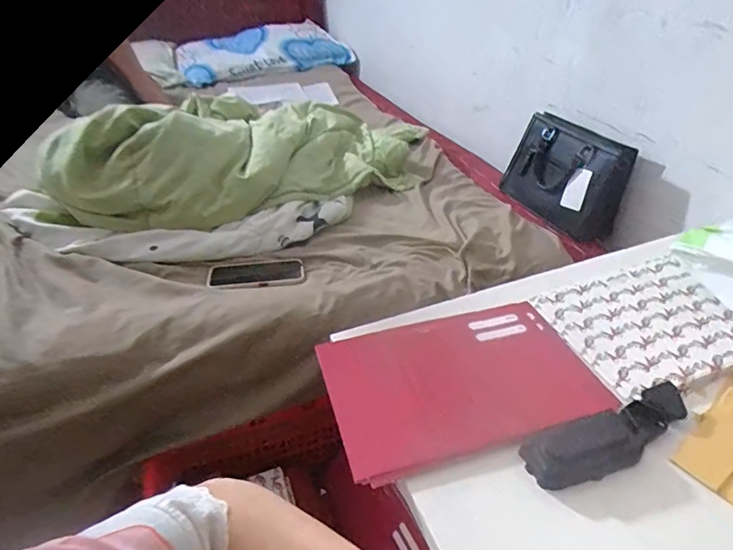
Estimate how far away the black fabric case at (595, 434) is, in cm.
45.1
